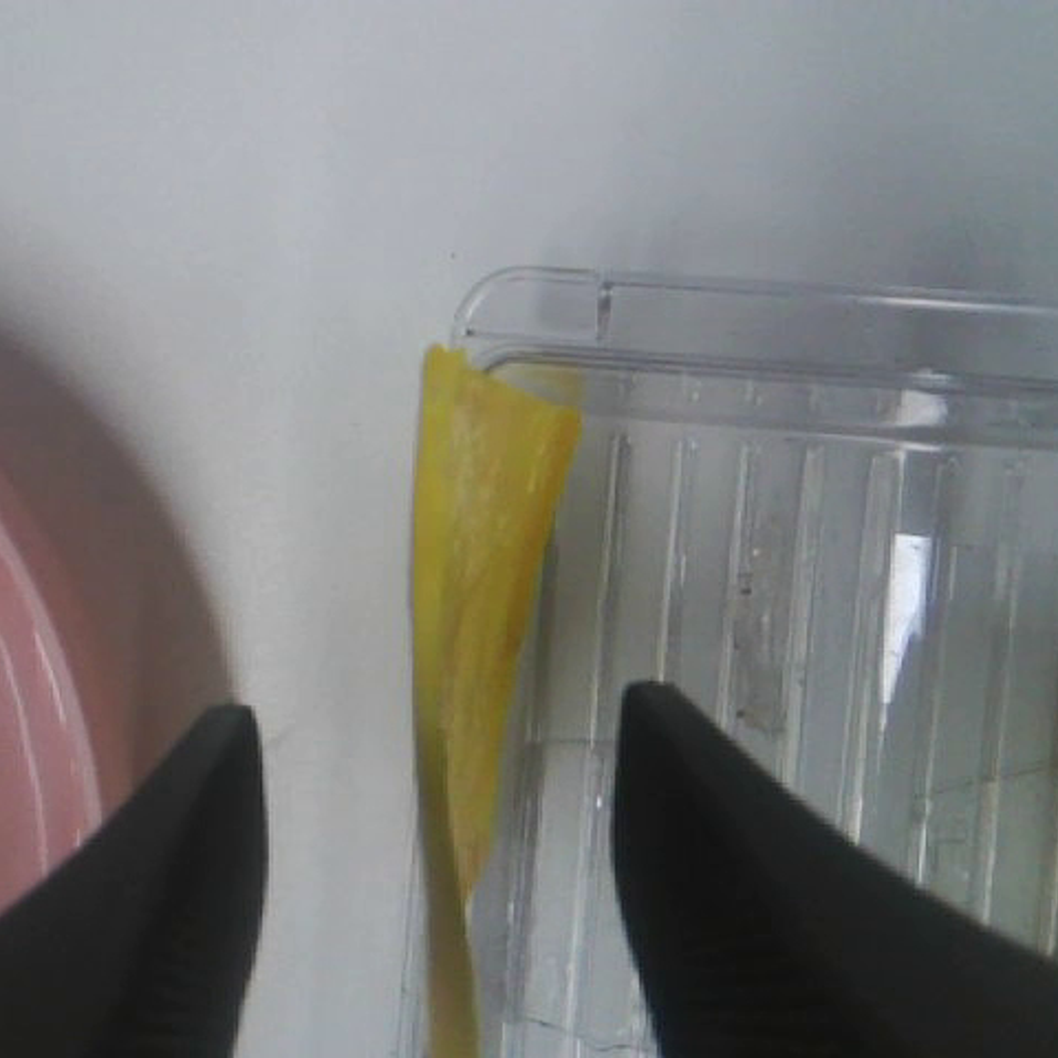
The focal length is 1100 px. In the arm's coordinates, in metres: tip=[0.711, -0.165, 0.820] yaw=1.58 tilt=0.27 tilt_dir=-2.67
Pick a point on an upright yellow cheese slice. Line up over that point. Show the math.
Upright yellow cheese slice: at (486, 552)
Spot straight below the gripper: (429, 738)
Offset right in the image ≈ 0.006 m
Offset up in the image ≈ 0.018 m
Image right, in the arm's axes = (cos(yaw), sin(yaw)) = (cos(1.58), sin(1.58)) = (-0.009, 1.000)
Image up, in the arm's axes = (-sin(yaw), cos(yaw)) = (-1.000, -0.009)
Move = offset right · image right + offset up · image up = 0.006 · (-0.009, 1.000) + 0.018 · (-1.000, -0.009) = (-0.018, 0.006) m
Target = tip + move = (0.711, -0.165) + (-0.018, 0.006) = (0.693, -0.159) m
Length of the move = √((-0.018)² + 0.006²) = 0.019 m
Lined up to begin with (within 0.02 m)? 0.019 < 0.02, so yes
